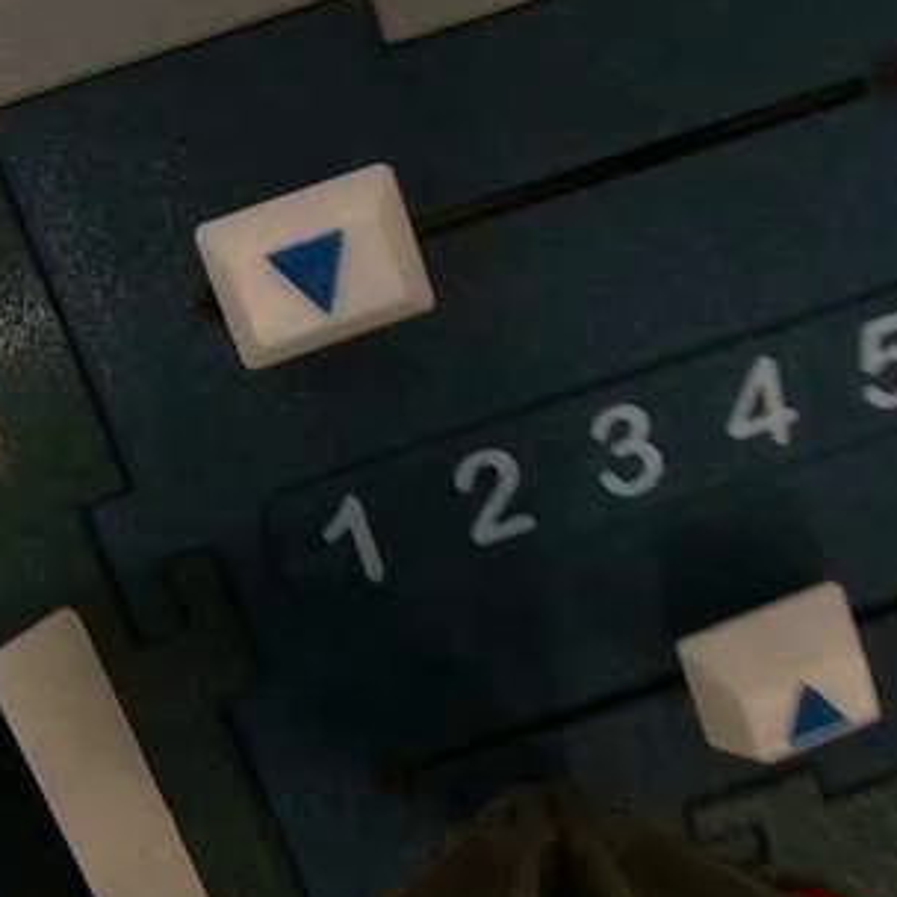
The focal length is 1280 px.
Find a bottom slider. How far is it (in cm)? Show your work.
Location: (780, 683)
Endpoints: (694, 713), (862, 649)
Size in pixels = √((862 − 694)² + (713 − 649)²) = 180 px
Physical size ≈ 1.9 cm
Depth = focal length × physical size ÷ size in pixels = 1280 × 1.9 ÷ 180 = 13.5 cm
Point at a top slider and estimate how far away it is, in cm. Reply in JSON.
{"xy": [311, 267], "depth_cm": 10.8}
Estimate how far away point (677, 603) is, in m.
0.140
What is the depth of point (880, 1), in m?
0.121
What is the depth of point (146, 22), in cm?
11.3
